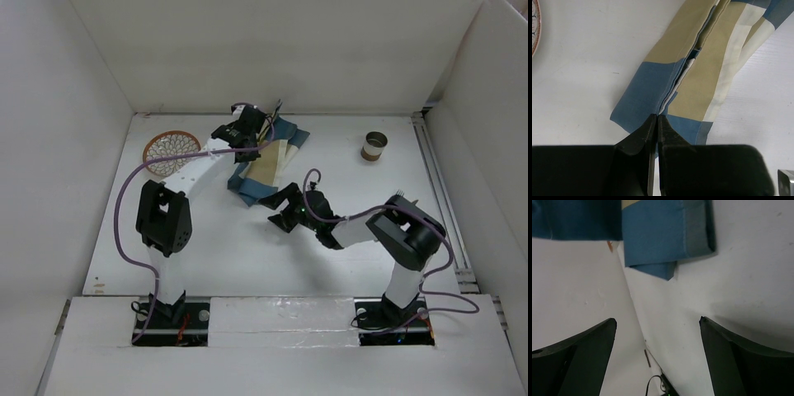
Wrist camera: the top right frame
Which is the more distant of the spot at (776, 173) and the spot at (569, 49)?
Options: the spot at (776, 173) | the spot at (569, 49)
the spot at (776, 173)
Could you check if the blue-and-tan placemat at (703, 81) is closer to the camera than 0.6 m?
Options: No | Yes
Yes
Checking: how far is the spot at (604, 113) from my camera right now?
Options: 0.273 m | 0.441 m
0.273 m
